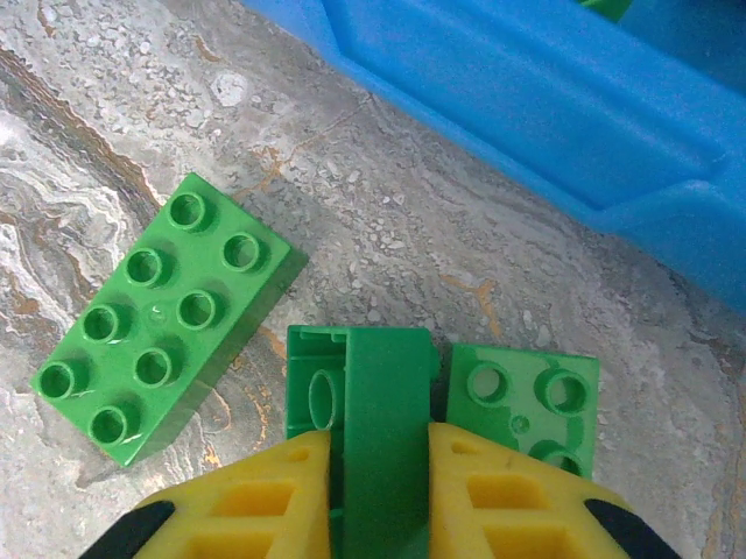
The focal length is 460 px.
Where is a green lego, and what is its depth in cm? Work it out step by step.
Location: (208, 270)
Edge pixels: (85, 433), (248, 215)
Span in the image = sqrt((248 - 85)^2 + (433 - 215)^2) = 272 px
Real span ≈ 6.0 cm
Distance = focal length * real span / span in the image = 460 * 6.0 / 272 = 10.1 cm
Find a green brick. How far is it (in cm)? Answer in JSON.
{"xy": [358, 381], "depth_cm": 8.5}
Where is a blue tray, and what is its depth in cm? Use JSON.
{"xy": [620, 128], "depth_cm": 6.8}
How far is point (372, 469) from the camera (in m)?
0.083
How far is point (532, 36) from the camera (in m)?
0.067
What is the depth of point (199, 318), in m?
0.105
